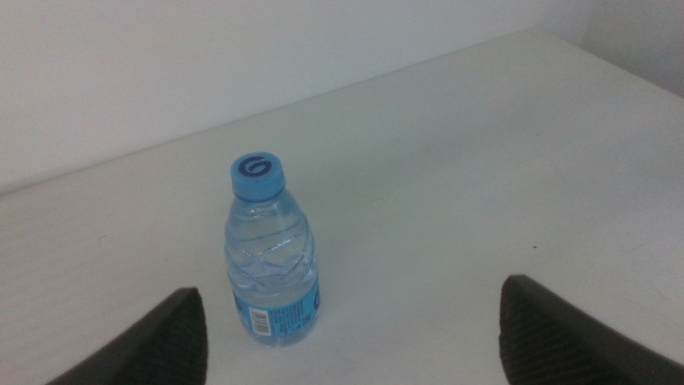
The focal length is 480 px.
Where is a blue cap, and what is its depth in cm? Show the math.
Pixel: (258, 175)
Edge pixels: (232, 180), (283, 173)
Span in the image = √((283 - 232)² + (180 - 173)²) = 51 px
Physical span ≈ 3.1 cm
Distance from the camera = focal length · physical span / span in the image = 480 · 3.1 / 51 = 29.2 cm
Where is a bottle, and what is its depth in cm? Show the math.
Pixel: (269, 239)
Edge pixels: (226, 256), (313, 243)
Span in the image = √((313 - 226)² + (256 - 243)²) = 88 px
Physical span ≈ 5.9 cm
Distance from the camera = focal length · physical span / span in the image = 480 · 5.9 / 88 = 32.2 cm
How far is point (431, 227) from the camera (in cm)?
47.7
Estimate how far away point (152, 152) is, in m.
0.577
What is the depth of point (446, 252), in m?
0.452
